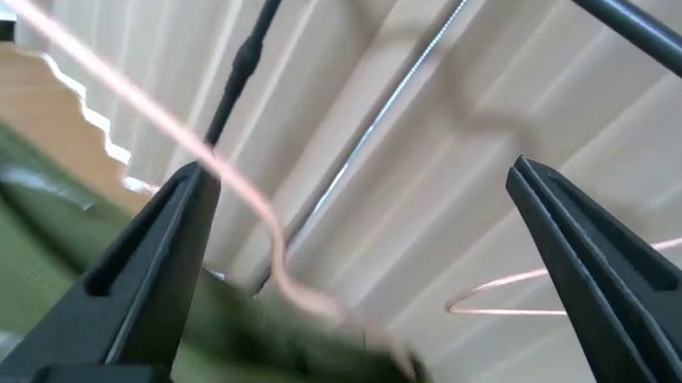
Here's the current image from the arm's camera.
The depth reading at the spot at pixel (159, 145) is 114.2 cm.
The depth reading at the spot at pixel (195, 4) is 84.0 cm.
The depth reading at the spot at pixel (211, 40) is 89.6 cm.
